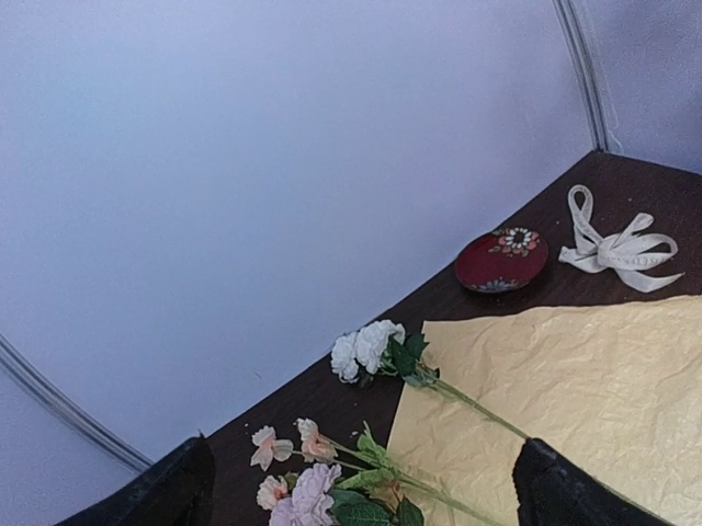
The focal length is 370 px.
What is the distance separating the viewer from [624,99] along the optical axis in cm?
58.0

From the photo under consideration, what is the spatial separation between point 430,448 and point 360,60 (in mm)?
526

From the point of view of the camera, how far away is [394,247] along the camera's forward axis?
605mm

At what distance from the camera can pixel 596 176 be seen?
61.5cm

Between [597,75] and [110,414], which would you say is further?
[597,75]

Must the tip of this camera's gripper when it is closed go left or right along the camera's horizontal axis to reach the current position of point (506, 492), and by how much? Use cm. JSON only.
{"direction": "right", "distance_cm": 14.4}

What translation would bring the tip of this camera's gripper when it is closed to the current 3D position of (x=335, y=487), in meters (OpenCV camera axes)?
(-0.029, 0.178, 0.261)

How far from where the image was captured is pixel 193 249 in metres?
0.488

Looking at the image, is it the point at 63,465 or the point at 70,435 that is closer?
the point at 63,465

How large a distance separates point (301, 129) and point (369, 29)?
7.39 inches

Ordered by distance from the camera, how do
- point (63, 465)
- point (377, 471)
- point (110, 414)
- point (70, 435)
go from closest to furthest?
point (377, 471) → point (63, 465) → point (70, 435) → point (110, 414)

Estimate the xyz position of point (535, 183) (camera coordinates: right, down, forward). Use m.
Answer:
(0.352, -0.181, 0.672)

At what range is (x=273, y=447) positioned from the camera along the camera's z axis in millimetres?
480

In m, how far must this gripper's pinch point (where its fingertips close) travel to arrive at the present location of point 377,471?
0.307

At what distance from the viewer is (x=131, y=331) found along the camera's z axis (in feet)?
1.599

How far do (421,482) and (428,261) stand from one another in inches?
15.06

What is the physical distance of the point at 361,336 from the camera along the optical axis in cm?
50.4

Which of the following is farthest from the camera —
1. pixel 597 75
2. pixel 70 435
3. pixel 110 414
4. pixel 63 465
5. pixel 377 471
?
pixel 597 75

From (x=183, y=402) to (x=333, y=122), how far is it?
51.6 cm

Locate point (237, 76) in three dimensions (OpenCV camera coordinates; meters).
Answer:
(-0.165, -0.264, 0.428)

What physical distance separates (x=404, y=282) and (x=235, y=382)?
0.338 m

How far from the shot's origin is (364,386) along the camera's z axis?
51.5 centimetres

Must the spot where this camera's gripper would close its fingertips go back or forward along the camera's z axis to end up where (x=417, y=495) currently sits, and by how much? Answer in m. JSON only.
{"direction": "forward", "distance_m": 0.255}

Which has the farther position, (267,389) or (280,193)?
(267,389)

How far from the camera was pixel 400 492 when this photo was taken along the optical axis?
33.4 centimetres

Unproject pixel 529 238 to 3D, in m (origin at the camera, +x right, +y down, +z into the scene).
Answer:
(0.278, -0.058, 0.565)

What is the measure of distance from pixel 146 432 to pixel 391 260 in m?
0.539
